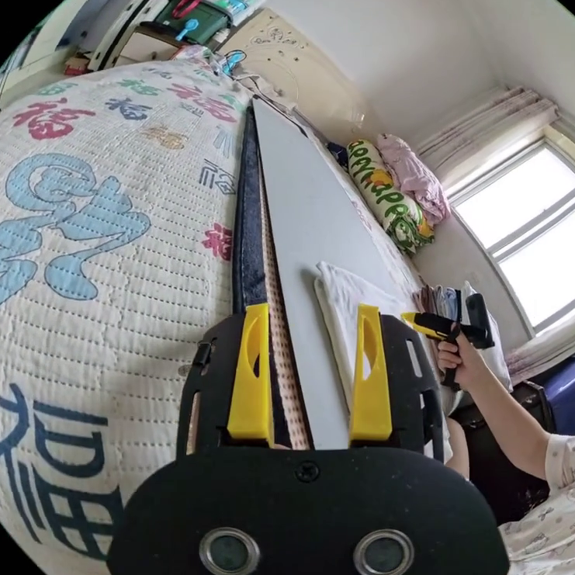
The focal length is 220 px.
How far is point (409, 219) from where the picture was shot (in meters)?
2.076

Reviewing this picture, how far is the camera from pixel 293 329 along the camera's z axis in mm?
335

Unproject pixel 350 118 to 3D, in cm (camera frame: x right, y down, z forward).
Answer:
(85.7, -255.3, 263.8)

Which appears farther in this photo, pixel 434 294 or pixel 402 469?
pixel 434 294

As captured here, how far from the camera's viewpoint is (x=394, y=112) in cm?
255.8

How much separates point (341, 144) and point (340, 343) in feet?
11.340

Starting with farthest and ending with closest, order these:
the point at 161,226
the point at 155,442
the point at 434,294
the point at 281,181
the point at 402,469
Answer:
the point at 434,294 → the point at 281,181 → the point at 161,226 → the point at 155,442 → the point at 402,469

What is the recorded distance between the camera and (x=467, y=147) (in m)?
2.075

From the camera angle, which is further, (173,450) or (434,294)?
(434,294)

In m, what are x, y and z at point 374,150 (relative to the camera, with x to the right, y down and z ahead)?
(1.109, -1.857, 2.472)

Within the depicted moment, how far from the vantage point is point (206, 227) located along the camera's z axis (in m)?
0.353

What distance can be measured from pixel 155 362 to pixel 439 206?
2.870m

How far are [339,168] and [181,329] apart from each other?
8.460ft

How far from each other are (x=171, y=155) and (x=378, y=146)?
3.042 m

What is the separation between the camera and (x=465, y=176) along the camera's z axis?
7.212 ft

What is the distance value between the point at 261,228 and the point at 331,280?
178 millimetres

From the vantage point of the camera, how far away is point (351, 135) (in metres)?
2.849

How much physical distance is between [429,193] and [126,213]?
2.594m

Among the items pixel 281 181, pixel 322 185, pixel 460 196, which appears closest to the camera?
pixel 281 181

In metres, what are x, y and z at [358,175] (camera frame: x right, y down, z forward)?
(0.846, -1.392, 2.418)

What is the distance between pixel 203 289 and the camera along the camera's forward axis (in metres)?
0.293

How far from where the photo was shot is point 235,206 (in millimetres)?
440
